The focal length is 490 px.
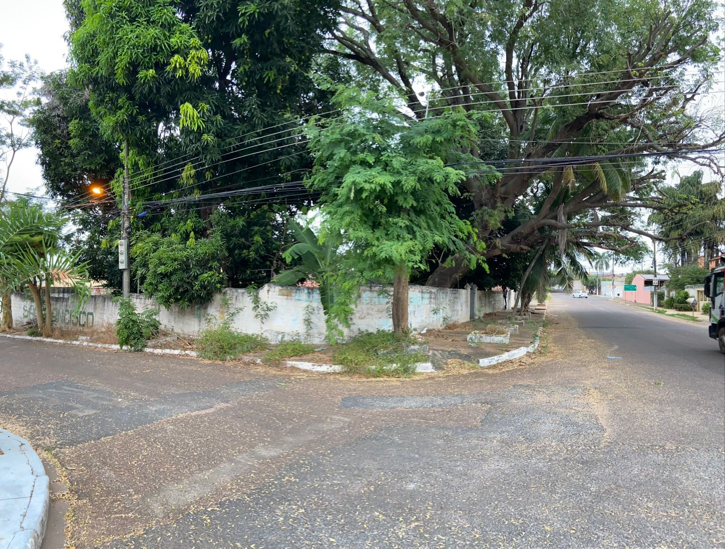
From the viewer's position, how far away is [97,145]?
55.7ft

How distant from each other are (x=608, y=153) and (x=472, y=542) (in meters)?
14.7

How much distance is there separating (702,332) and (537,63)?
1364 cm

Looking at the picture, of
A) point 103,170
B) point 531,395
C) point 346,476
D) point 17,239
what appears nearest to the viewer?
point 346,476

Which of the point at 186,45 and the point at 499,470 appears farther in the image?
the point at 186,45

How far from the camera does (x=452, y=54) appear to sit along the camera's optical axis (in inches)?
559

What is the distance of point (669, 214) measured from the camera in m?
17.2

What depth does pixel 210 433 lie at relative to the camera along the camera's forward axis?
5.86 meters

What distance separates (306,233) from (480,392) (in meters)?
6.80

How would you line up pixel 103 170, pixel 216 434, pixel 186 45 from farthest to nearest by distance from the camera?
pixel 103 170 → pixel 186 45 → pixel 216 434

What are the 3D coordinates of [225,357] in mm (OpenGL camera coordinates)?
(-3262, -1985, -11805)

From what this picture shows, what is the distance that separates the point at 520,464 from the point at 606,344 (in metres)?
11.9

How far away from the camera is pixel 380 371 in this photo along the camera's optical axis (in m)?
9.78

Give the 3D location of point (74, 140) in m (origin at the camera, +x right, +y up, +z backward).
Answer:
(-9.74, 4.53, -16.72)

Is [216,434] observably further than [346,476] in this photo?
Yes

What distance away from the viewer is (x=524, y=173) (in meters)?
15.9

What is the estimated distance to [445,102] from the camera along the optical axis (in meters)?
16.3

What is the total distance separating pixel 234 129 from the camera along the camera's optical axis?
45.2 feet

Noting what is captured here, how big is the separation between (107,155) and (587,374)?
16478 millimetres

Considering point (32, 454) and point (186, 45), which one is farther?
point (186, 45)

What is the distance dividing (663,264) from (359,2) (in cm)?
4998

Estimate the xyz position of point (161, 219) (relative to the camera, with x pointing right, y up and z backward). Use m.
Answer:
(-6.52, 1.77, -16.03)

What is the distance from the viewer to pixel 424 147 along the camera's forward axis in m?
9.92
